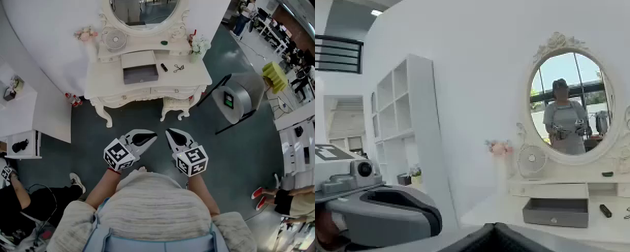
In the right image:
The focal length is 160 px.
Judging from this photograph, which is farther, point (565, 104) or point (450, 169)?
point (450, 169)

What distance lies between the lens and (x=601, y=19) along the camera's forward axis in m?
0.59

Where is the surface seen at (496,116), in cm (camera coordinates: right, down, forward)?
(15.6, -6.7, 102.8)

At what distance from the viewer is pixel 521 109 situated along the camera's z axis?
0.89 meters

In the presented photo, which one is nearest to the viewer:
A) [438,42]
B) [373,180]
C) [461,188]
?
[373,180]

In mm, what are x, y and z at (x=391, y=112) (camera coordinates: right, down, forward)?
(-864, -161, 1599)

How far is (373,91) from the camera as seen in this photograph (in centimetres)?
182.0

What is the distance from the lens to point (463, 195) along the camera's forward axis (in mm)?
1262

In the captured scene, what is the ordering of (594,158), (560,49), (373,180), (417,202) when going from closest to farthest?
1. (417,202)
2. (373,180)
3. (594,158)
4. (560,49)

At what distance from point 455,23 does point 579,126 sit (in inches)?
49.68

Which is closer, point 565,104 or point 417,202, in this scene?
point 417,202

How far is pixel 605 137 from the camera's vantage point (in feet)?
2.02

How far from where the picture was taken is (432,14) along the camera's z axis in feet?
4.85

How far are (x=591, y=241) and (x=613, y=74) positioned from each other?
740 mm

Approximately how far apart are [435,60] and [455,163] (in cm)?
97.1

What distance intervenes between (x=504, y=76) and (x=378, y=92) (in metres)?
1.46

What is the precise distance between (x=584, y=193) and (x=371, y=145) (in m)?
2.94

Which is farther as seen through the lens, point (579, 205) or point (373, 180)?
point (579, 205)

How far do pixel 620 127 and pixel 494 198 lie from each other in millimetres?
771

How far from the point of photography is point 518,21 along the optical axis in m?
0.90

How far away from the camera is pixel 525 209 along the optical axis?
0.51 meters

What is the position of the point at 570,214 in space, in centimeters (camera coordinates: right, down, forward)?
(31.8, 28.5, 39.5)

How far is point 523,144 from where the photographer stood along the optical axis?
89.2cm
